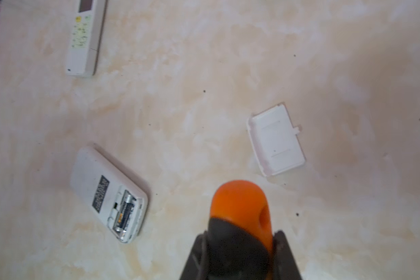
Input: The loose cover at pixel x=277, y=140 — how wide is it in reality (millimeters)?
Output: 42 mm
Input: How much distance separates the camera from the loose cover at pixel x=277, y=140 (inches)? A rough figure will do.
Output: 7 in
